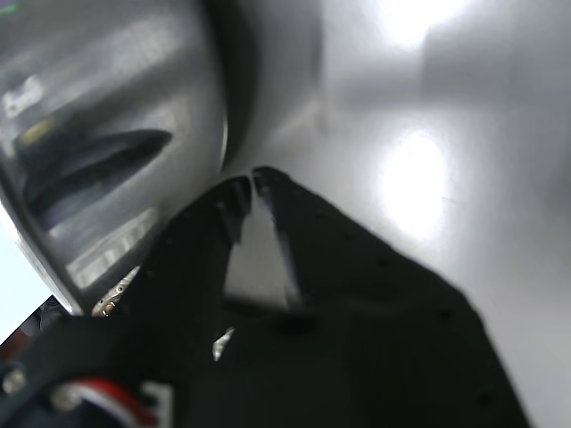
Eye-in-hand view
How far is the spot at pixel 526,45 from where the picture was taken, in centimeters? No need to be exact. Its depth is about 7 cm.
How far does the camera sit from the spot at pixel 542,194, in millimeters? Roughly 95 mm from the viewpoint.
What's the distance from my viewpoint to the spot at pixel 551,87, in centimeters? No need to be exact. That's 7 cm.
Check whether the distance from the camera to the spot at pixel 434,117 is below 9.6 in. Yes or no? yes
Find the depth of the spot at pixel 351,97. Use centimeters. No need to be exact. 12 cm.
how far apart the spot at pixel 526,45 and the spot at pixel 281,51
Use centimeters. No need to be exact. approx 8 cm
